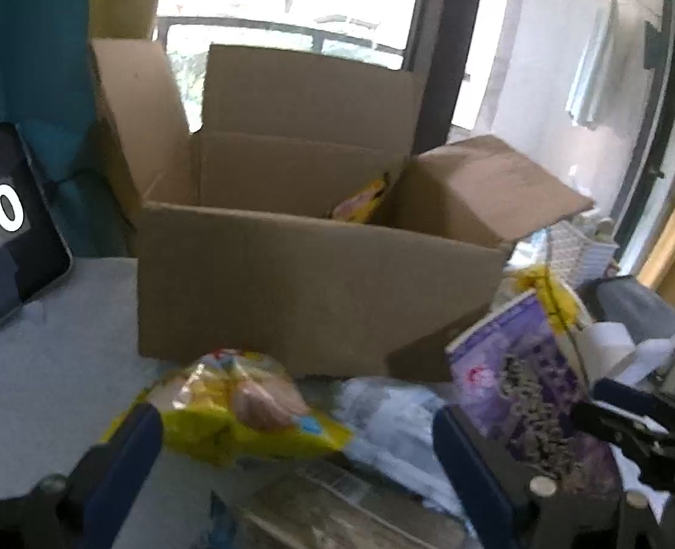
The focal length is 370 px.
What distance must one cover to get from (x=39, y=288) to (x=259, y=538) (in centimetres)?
29.4

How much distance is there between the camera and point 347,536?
14.6 centimetres

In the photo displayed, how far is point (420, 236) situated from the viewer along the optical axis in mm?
245

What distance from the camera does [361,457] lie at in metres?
0.18

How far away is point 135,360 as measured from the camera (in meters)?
0.26

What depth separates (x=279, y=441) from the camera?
5.92 inches

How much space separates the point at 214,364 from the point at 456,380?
0.505 ft

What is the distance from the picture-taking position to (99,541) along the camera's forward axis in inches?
2.13

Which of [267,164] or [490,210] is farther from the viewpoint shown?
[267,164]

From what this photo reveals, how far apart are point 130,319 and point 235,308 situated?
13.3 centimetres

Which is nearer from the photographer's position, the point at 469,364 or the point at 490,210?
the point at 469,364

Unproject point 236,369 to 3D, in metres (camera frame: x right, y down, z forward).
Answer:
(-0.049, 0.046, 0.173)

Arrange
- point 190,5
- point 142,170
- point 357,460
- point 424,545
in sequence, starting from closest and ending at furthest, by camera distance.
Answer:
point 424,545, point 357,460, point 142,170, point 190,5

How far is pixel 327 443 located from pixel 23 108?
375mm

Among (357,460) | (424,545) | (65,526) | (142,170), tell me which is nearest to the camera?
(65,526)

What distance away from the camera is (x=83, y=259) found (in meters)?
0.33

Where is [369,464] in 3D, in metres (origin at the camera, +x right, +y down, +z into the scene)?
(0.019, 0.100, 0.180)

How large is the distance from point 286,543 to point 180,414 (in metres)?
0.08

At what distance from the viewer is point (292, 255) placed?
226 mm

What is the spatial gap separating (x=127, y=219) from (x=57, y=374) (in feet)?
0.74

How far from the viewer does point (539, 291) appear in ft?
1.19

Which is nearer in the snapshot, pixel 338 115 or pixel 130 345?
pixel 130 345

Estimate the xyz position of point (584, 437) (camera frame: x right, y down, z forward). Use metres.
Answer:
(0.186, 0.111, 0.210)
